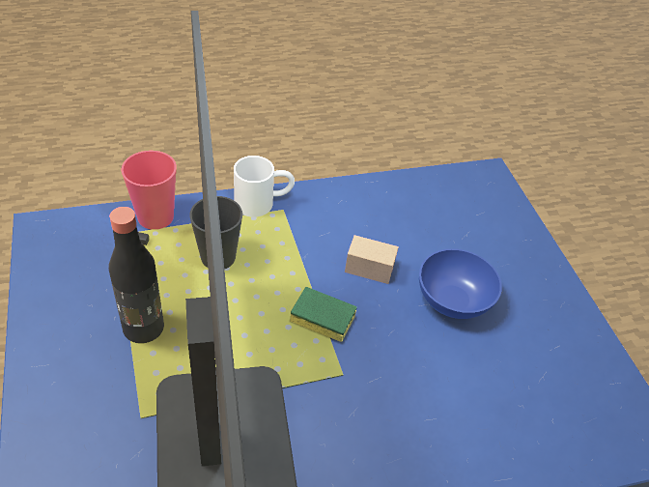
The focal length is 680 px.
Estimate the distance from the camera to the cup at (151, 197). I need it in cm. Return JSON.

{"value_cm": 106.2}

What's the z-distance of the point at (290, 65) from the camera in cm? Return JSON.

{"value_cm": 278.1}

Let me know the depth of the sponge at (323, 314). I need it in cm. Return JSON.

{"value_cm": 101.0}

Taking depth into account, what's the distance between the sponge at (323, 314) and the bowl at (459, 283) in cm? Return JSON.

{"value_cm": 24.0}

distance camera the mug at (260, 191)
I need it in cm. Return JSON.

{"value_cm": 112.7}

